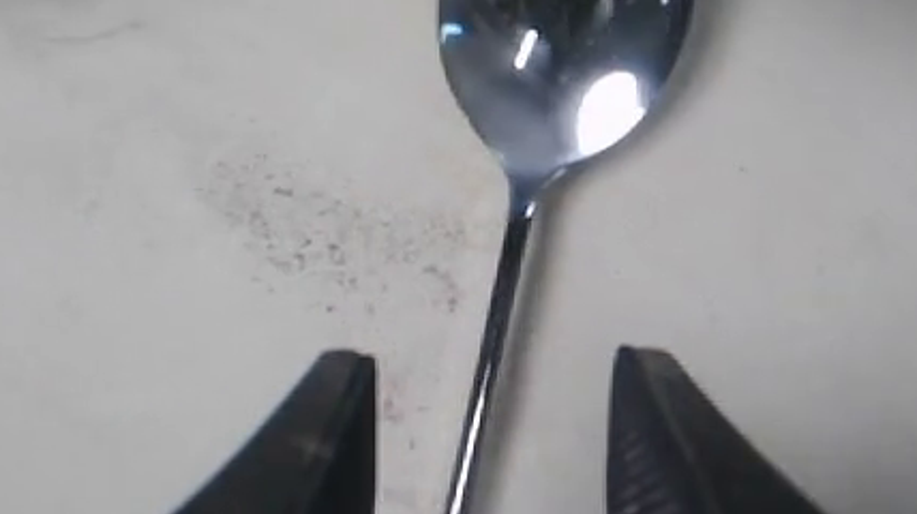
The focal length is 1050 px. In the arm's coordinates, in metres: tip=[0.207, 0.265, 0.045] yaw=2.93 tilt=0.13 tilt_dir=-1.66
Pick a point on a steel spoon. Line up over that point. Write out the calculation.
Steel spoon: at (568, 28)
Spot straight below the gripper: (497, 271)
Gap right in the image ≈ 0.010 m
Gap up in the image ≈ 0.041 m
Image right, in the arm's axes = (cos(yaw), sin(yaw)) = (cos(2.93), sin(2.93)) = (-0.978, 0.210)
Image up, in the arm's axes = (-sin(yaw), cos(yaw)) = (-0.210, -0.978)
Move = gap right × image right + gap up × image up = 0.010 × (-0.978, 0.210) + 0.041 × (-0.210, -0.978) = (-0.018, -0.038) m
Target = tip + move = (0.207, 0.265) + (-0.018, -0.038) = (0.189, 0.227) m
Distance to move = √((-0.018)² + (-0.038)²) = 0.042 m
Lined up to begin with (within 0.02 m)? 0.042 ≥ 0.02, so no
